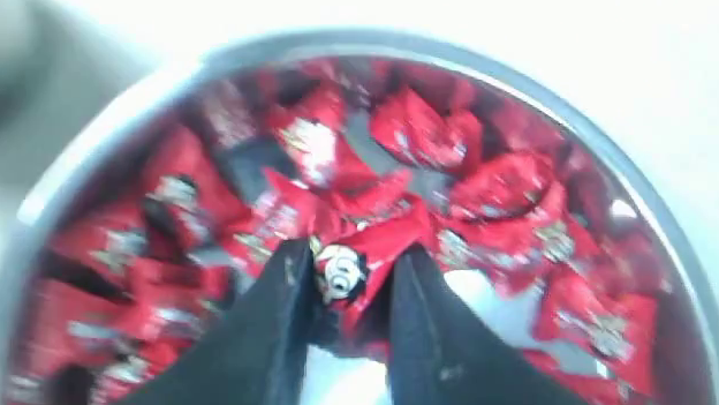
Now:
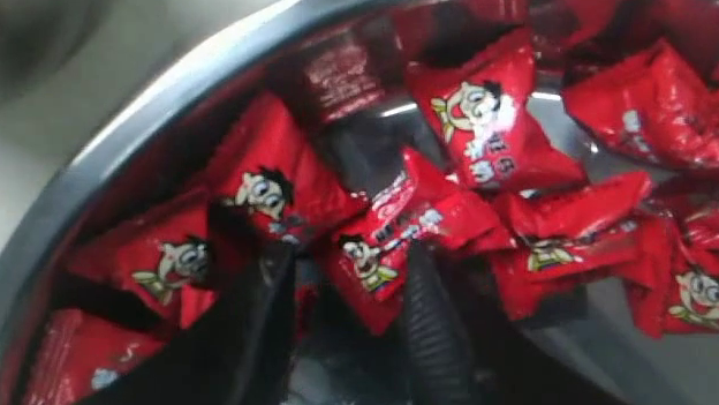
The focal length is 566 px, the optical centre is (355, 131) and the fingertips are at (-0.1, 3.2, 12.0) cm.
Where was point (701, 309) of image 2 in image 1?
[455, 256]
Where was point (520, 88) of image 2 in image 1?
[334, 122]
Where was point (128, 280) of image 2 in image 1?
[89, 258]
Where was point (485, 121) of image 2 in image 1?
[315, 145]
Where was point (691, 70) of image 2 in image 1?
[429, 107]
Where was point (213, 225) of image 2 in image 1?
[144, 219]
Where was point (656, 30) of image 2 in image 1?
[407, 83]
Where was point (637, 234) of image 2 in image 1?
[411, 210]
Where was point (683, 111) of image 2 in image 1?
[427, 131]
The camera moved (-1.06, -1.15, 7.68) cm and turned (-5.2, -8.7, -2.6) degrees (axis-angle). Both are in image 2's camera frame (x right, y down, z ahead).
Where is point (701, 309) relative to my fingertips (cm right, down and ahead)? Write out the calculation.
Match in image 1: (455, 256)
Lens distortion: small
Corrected for the turn = (455, 256) rotated by (5.2, 8.7, 2.6) degrees = (540, 213)
Shift in x = 540 - 701 = -161 px
Pixels from centre = 540 - 355 = 185 px
Depth = (focal length × move right - pixels from centre × move ahead) / shift = (566 × (-1.06) - 185 × 7.68) / (-161) = (-599.96 - 1420.8) / (-161) = -2020.76 / (-161) = 12.6 cm
Right of the camera = (x - centre x) × depth / focal length = (701 - 355) × 12.6 / 566 = 7.7 cm
Down from the camera = (y - centre y) × depth / focal length = (309 - 131) × 12.6 / 566 = 4.0 cm
From the fingertips = (right, down, depth) - fingertips = (7.7, 4.0, 12.6) - (-0.1, 3.2, 12.0) = (7.8, 0.8, 0.6) cm
If I closed now, would that point be between the fingertips? no
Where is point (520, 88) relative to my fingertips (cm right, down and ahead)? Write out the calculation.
Match in image 1: (334, 122)
Lens distortion: small
Corrected for the turn = (334, 122) rotated by (5.2, 8.7, 2.6) degrees = (422, 71)
Shift in x = 422 - 520 = -98 px
Pixels from centre = 422 - 355 = 67 px
Depth = (focal length × move right - pixels from centre × move ahead) / shift = (566 × (-1.06) - 67 × 7.68) / (-98) = (-599.96 - 514.56) / (-98) = -1114.52 / (-98) = 11.4 cm
Right of the camera = (x - centre x) × depth / focal length = (520 - 355) × 11.4 / 566 = 3.3 cm
Down from the camera = (y - centre y) × depth / focal length = (88 - 131) × 11.4 / 566 = -0.9 cm
From the fingertips = (right, down, depth) - fingertips = (3.3, -0.9, 11.4) - (-0.1, 3.2, 12.0) = (3.4, -4.1, -0.6) cm
If I closed now, would that point be between the fingertips? no
